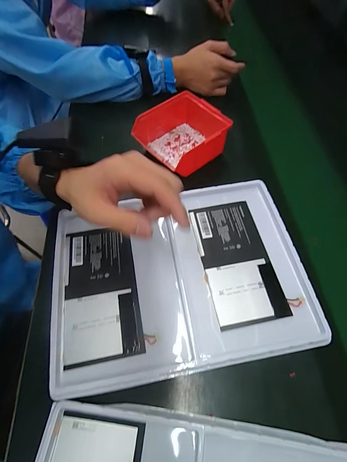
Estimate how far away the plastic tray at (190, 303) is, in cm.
33.2
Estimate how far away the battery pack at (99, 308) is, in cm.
31.6
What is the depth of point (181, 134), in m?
0.41
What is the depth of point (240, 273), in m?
0.33
